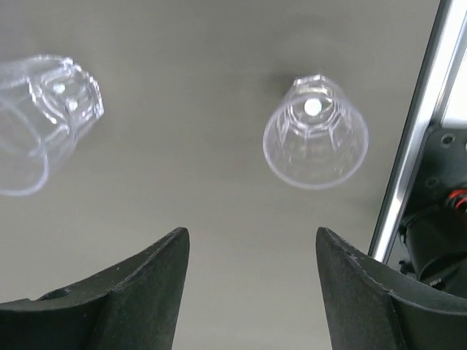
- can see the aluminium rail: 1
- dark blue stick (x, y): Not in frame
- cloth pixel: No cloth visible
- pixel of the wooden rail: Not in view
